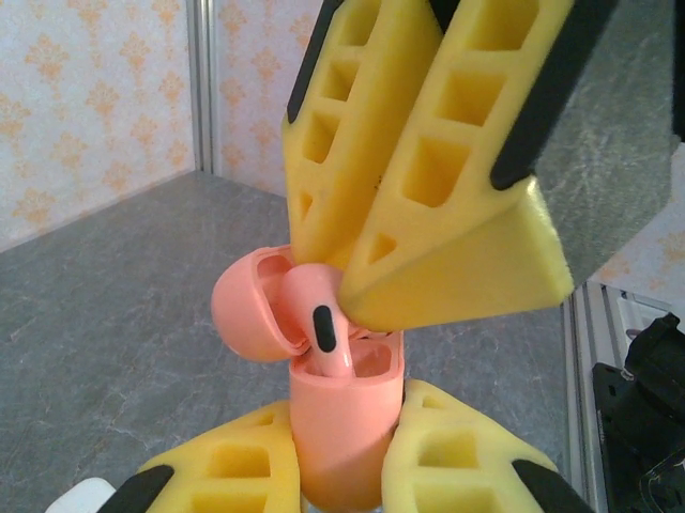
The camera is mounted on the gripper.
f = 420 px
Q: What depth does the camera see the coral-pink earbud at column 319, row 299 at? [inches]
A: 3.0 inches.
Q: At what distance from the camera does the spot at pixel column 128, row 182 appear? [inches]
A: 28.6 inches.
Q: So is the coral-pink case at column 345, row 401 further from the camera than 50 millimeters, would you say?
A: Yes.
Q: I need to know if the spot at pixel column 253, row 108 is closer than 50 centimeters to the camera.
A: No.
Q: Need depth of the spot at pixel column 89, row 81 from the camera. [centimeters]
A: 60.5 centimeters.
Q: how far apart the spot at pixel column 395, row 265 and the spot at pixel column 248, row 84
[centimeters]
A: 79.3 centimeters.
